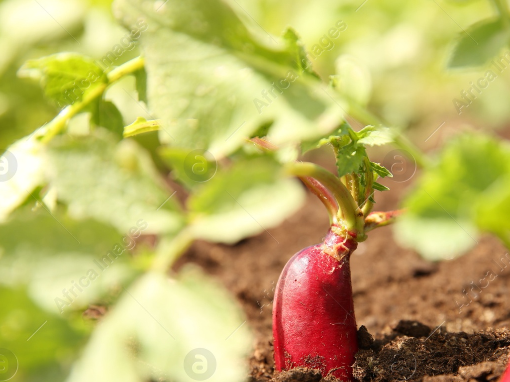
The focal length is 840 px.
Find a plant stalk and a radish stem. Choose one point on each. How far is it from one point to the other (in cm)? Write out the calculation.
Plant stalk: at (86, 100), depth ≈ 23.5 cm
Radish stem: at (332, 187), depth ≈ 22.4 cm
Offset in the image plane ≈ 7.3 cm
Depth offset = 23.5 - 22.4 = 1.1 cm
Total distance = √(offset in the image plane² + depth offset²) = √(7.3² + 1.1²) = 7.4 cm
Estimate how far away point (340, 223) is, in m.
0.241
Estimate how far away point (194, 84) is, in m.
0.206
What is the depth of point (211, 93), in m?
0.206
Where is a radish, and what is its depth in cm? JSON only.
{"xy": [328, 262], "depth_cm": 24.3}
